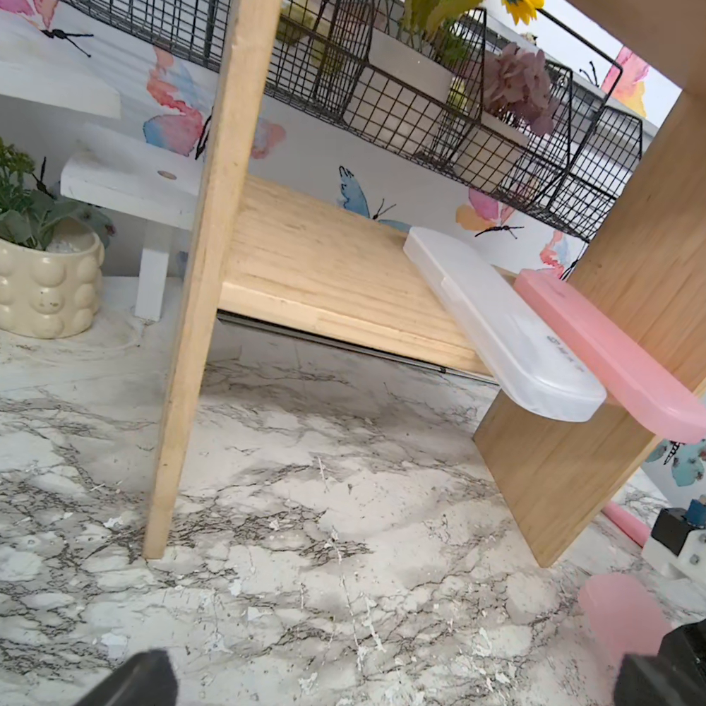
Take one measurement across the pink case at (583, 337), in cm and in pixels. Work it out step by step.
Actual size: about 19.2 cm
Endpoints: (517, 278), (699, 440)
Apparent size = sqrt((699 - 517)^2 + (440 - 278)^2) = 244 px
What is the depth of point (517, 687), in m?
0.387
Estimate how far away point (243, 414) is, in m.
0.495
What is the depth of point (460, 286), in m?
0.328
